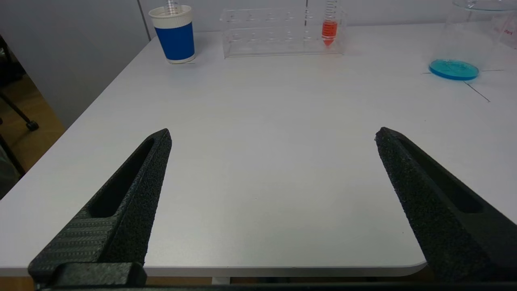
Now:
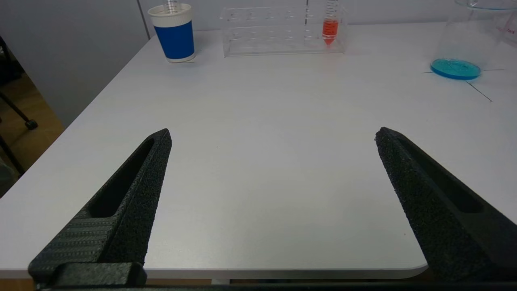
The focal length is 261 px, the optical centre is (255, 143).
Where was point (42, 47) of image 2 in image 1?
[44, 48]
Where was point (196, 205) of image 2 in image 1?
[196, 204]
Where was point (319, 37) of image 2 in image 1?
[319, 38]
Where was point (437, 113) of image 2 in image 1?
[435, 113]
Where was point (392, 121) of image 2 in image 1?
[391, 121]
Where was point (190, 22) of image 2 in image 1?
[190, 24]
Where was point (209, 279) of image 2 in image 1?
[209, 278]
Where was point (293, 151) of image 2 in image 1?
[292, 151]
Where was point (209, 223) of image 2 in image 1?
[209, 222]
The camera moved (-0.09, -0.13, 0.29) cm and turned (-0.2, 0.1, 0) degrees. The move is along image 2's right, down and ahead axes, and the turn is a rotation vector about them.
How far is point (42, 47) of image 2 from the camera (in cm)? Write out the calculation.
Same point in image 1: (44, 48)
Lens distortion: small
Corrected for the turn = (44, 48) rotated by (0.2, -0.1, 0) degrees = (43, 47)
Disparity in x = 43 - 42 = 1 px, too small to triangulate
Estimated depth ≈ 74.9 cm
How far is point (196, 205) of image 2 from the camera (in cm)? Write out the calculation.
Same point in image 1: (196, 204)
Lens distortion: small
Corrected for the turn = (196, 204) rotated by (0.2, -0.1, 0) degrees = (196, 203)
Disparity in y = 203 - 205 = -2 px, too small to triangulate
Estimated depth ≈ 26.3 cm
